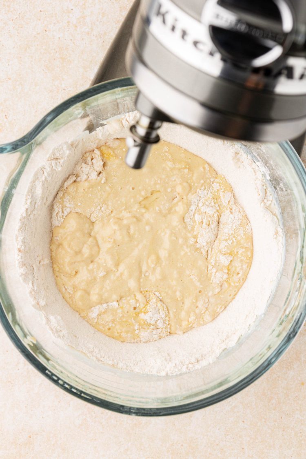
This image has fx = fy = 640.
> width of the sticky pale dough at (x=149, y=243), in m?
0.15
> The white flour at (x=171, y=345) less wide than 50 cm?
yes
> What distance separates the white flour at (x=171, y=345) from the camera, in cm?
48
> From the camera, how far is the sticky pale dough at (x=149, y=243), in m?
0.47
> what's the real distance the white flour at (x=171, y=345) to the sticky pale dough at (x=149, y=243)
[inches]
3
